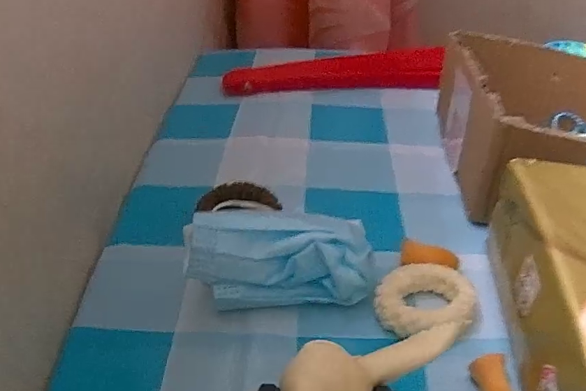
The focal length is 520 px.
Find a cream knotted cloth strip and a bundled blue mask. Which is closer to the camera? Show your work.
Cream knotted cloth strip: at (326, 383), depth ≈ 14.1 cm
Bundled blue mask: at (256, 260), depth ≈ 22.4 cm
Depths: 14.1 < 22.4
Closer to the camera: cream knotted cloth strip
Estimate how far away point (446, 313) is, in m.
0.23
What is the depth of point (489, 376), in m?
0.20
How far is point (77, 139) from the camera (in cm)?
23.1
